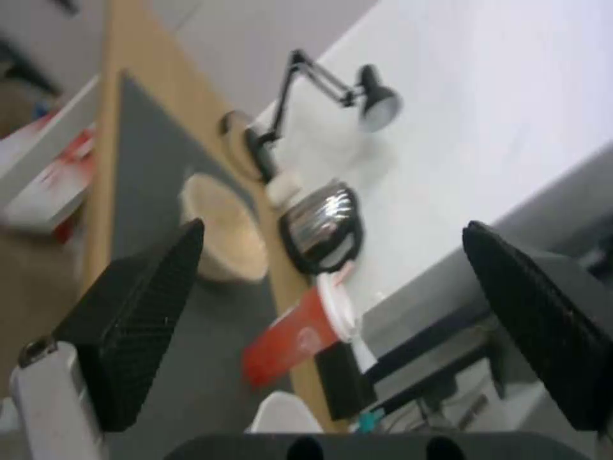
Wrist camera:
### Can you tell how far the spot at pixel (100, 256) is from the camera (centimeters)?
35.8 centimeters

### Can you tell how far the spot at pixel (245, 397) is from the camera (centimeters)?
49.9 centimeters

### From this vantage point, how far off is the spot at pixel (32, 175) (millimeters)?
841 millimeters

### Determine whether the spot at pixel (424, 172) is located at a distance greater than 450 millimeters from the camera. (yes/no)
yes

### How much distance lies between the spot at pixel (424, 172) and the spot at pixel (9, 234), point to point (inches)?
53.0 inches

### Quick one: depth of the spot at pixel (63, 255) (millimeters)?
1140 millimeters

